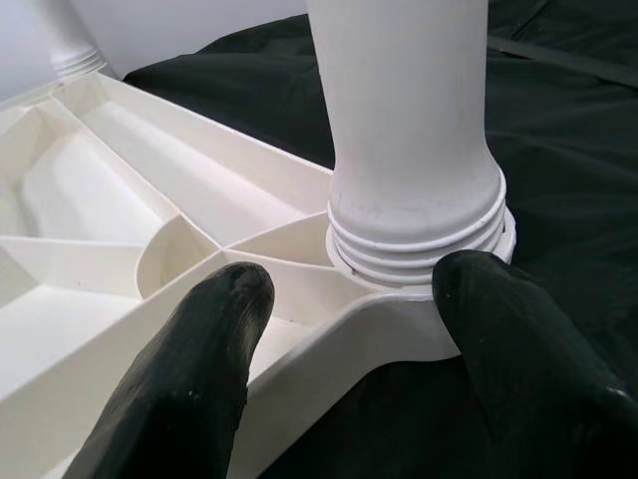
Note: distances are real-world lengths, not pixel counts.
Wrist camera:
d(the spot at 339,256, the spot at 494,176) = 1.9 inches
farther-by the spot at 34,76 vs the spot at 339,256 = 11.2 inches
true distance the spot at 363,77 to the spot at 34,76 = 18.0 inches
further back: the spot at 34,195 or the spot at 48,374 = the spot at 34,195
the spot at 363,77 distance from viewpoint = 3.4 inches
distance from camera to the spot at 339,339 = 4.1 inches
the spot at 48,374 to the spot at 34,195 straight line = 8.4 inches
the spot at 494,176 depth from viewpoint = 4.2 inches
